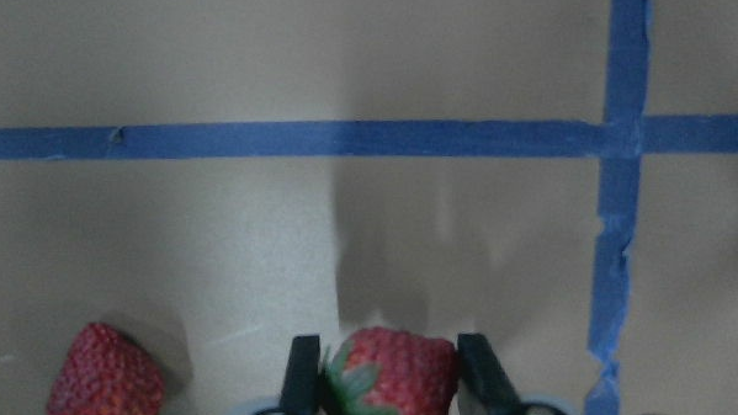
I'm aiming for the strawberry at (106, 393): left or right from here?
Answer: Left.
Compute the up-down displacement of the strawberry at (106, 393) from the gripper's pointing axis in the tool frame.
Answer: 0.6 centimeters down.
